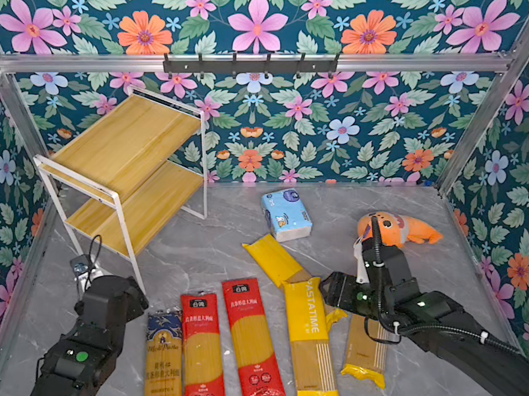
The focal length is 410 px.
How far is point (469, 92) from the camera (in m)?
1.028
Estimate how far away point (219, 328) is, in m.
0.944
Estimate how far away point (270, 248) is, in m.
1.058
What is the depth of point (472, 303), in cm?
99.0
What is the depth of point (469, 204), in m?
1.154
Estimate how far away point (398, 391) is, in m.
0.855
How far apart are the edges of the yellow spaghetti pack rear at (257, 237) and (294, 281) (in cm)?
15.2
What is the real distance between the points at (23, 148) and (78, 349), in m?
0.755
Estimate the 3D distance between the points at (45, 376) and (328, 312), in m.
0.619
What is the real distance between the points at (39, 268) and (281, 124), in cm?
75.2
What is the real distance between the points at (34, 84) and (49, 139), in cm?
17.2
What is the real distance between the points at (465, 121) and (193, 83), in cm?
72.8
